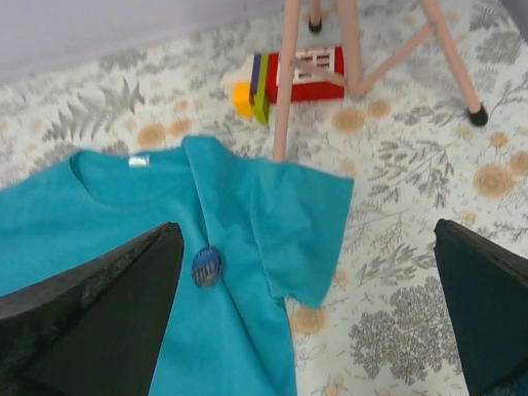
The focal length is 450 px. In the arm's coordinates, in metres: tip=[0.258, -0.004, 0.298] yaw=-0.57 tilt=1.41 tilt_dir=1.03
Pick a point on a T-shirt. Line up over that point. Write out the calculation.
T-shirt: at (258, 207)
Where the gripper would land: (368, 360)
Error right in the picture ≈ -0.111 m
Error up in the picture ≈ 0.163 m
Picture right, in the arm's axes = (cos(yaw), sin(yaw)) = (cos(-0.57), sin(-0.57)) = (0.842, -0.540)
Picture up, in the arm's axes = (-sin(yaw), cos(yaw)) = (0.540, 0.842)
Move = error right * picture right + error up * picture up = -0.111 * (0.842, -0.540) + 0.163 * (0.540, 0.842) = (-0.005, 0.197) m
Goal = tip + move = (0.258, -0.004) + (-0.005, 0.197) = (0.253, 0.193) m
Distance to move = sqrt((-0.005)^2 + 0.197^2) = 0.197 m
Lined up before moving (within 0.02 m)? 0.197 >= 0.02, so no
